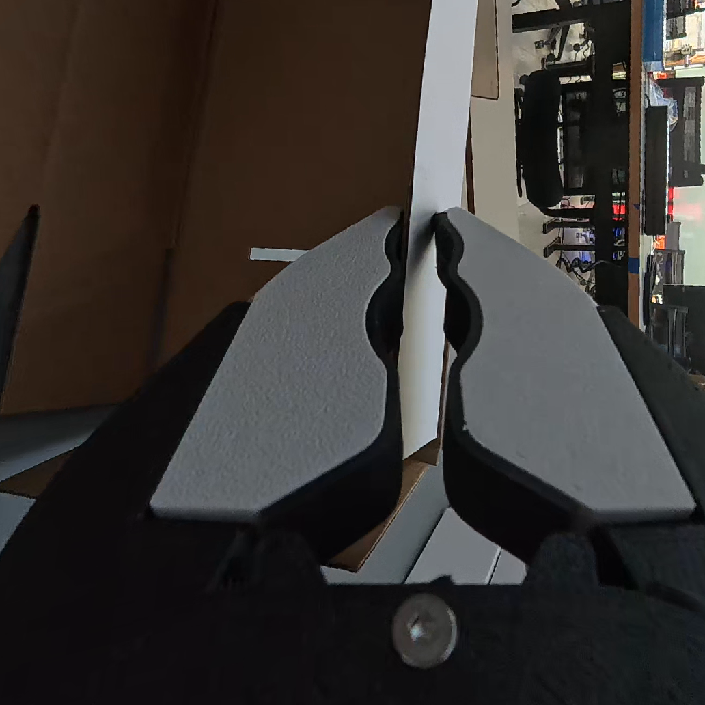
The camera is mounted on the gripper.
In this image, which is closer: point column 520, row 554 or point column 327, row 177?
point column 520, row 554

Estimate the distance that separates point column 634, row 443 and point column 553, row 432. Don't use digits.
ten millimetres

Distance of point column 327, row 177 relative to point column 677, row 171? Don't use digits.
two thousand three hundred fifty-six millimetres

